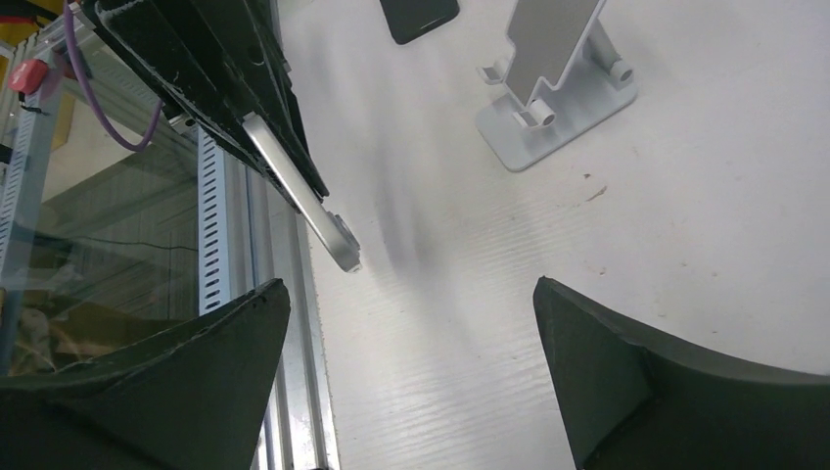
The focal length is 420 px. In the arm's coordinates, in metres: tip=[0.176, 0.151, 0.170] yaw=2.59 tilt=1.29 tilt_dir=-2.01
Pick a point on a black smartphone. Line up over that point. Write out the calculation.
Black smartphone: pixel (407, 22)
Spot straight below the gripper: (500, 349)
Offset right in the image: about -0.065 m
Offset up in the image: about 0.318 m
Image right, in the arm's axes = (cos(yaw), sin(yaw)) = (cos(2.59), sin(2.59)) = (-0.852, 0.524)
Image up, in the arm's axes = (-sin(yaw), cos(yaw)) = (-0.524, -0.852)
Move = offset right * image right + offset up * image up = -0.065 * (-0.852, 0.524) + 0.318 * (-0.524, -0.852) = (-0.111, -0.305) m
Target = tip + move = (0.176, 0.151) + (-0.111, -0.305) = (0.065, -0.154) m
Distance to move = sqrt((-0.111)^2 + (-0.305)^2) = 0.325 m
Lined up before the move (within 0.02 m)? 0.325 >= 0.02, so no
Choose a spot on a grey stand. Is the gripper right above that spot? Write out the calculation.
Grey stand: pixel (580, 97)
Spot straight below the gripper: (500, 349)
Offset right in the image: about 0.078 m
Offset up in the image: about 0.184 m
Image right, in the arm's axes = (cos(yaw), sin(yaw)) = (cos(2.59), sin(2.59)) = (-0.852, 0.524)
Image up, in the arm's axes = (-sin(yaw), cos(yaw)) = (-0.524, -0.852)
Move = offset right * image right + offset up * image up = 0.078 * (-0.852, 0.524) + 0.184 * (-0.524, -0.852) = (-0.163, -0.116) m
Target = tip + move = (0.176, 0.151) + (-0.163, -0.116) = (0.013, 0.035) m
Distance to move = sqrt((-0.163)^2 + (-0.116)^2) = 0.200 m
Lined up (within 0.02 m)? 0.200 >= 0.02, so no
